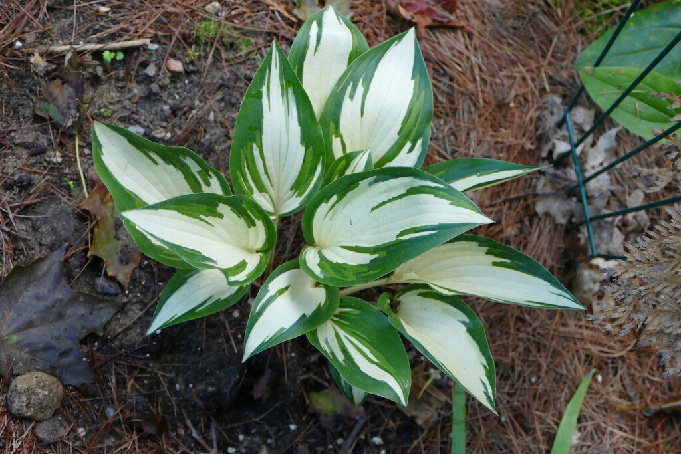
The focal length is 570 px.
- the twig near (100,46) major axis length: 3.8 inches
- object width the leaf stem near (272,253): 0.2 inches
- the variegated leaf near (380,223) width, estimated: 2.8 inches
